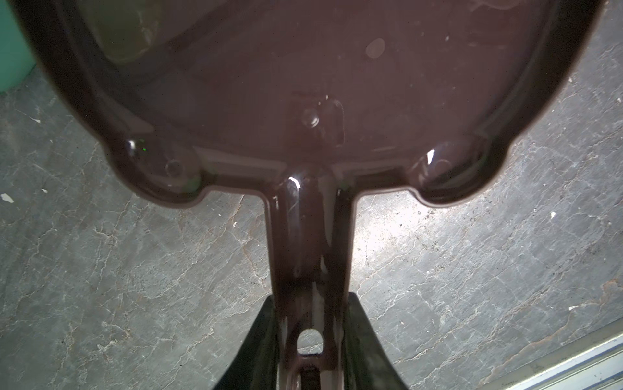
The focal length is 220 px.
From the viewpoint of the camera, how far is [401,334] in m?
0.208

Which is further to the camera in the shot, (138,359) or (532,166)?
(138,359)

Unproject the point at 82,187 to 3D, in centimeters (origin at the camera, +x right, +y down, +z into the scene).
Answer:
(-19.3, 0.1, 18.4)

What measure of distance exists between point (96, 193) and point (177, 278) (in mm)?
95

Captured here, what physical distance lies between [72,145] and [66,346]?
7.21 inches

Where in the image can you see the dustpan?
[303,67]

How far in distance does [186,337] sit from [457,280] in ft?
0.852

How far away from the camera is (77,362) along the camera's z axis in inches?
8.43

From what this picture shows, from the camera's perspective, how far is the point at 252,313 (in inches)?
8.04

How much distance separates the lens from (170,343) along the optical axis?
8.26 inches

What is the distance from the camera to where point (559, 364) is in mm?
214

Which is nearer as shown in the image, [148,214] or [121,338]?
[148,214]

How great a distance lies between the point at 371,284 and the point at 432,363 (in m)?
0.103

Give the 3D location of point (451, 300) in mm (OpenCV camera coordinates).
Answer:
(130, 100, 202)

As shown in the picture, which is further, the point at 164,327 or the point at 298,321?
the point at 164,327

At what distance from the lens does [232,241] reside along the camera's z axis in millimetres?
192

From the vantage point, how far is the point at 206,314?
8.04 inches

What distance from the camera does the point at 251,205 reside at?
7.33 inches
